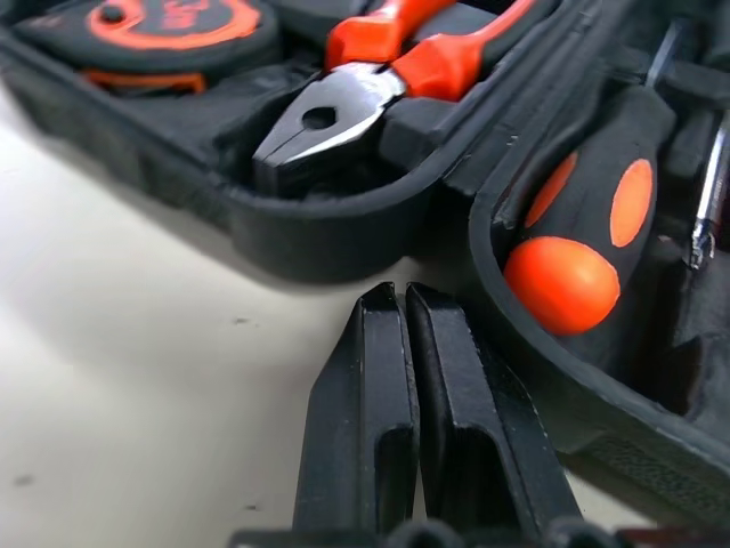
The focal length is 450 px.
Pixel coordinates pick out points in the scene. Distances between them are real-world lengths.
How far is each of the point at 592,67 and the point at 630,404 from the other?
8.9 centimetres

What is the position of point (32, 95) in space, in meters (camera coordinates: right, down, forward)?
(-0.078, -0.043, 0.104)

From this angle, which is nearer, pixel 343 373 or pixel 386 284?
pixel 343 373

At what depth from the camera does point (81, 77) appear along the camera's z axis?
0.10 m

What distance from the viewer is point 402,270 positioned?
10.8cm

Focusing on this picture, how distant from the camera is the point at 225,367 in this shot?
91 millimetres

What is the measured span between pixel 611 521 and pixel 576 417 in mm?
28

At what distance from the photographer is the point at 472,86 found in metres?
0.11

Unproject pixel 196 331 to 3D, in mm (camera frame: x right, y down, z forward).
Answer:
(-36, 12, 95)

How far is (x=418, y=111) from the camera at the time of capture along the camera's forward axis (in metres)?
0.10

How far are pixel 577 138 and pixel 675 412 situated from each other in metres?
0.06

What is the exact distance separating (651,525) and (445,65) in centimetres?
10.1

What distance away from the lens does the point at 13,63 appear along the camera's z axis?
0.330ft

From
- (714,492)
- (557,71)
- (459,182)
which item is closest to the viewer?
(714,492)

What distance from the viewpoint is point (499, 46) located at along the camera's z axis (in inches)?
4.43

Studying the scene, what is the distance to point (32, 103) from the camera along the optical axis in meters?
0.11

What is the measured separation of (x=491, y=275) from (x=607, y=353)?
0.04 meters

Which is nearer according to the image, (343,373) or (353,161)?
(343,373)

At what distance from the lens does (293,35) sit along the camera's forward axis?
0.13 meters

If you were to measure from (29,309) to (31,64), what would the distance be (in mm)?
54

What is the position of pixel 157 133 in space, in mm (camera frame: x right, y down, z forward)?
(-40, -28, 87)

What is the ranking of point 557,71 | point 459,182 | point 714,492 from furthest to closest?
point 557,71 > point 459,182 > point 714,492

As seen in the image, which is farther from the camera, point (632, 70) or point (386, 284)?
point (632, 70)
